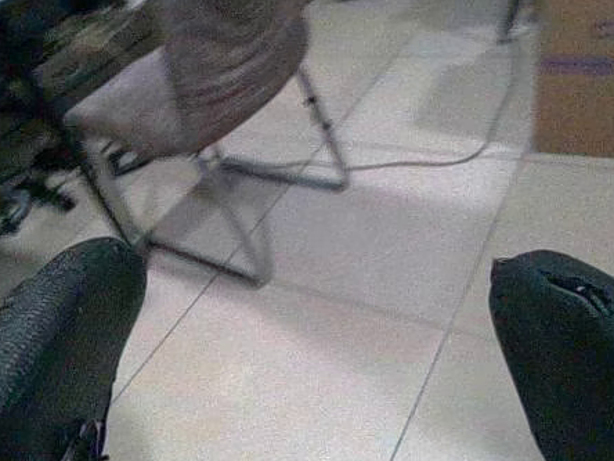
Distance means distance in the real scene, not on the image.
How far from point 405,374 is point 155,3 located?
72.1cm

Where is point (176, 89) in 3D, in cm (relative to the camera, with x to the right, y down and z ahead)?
(-21.9, -23.6, 92.7)

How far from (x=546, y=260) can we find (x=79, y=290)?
0.237 ft

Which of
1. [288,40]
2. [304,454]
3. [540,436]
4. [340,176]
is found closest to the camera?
[540,436]

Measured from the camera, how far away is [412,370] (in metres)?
0.97

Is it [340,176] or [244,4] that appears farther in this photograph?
[340,176]

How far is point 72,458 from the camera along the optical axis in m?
0.07

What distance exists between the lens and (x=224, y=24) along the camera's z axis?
0.91m

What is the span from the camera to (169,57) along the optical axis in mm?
891

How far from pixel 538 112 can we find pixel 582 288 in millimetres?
1309

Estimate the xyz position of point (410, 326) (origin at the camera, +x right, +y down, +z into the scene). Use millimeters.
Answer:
(184, 172, 1031)

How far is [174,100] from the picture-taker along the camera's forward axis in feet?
3.09

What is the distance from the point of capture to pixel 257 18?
3.175ft

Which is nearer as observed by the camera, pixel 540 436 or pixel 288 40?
pixel 540 436

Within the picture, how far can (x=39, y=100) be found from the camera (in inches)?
40.51

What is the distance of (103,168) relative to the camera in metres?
1.26

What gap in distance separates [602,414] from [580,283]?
18 mm

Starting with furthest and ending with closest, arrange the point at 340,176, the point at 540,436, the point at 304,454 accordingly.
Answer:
the point at 340,176 > the point at 304,454 > the point at 540,436

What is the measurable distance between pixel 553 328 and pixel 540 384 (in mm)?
11

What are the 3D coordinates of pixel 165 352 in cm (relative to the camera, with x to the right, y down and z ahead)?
(-28.5, 24.4, 111.3)

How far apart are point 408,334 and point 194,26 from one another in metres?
0.64

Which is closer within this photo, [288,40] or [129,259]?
[129,259]

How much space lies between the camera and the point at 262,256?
1.25 metres
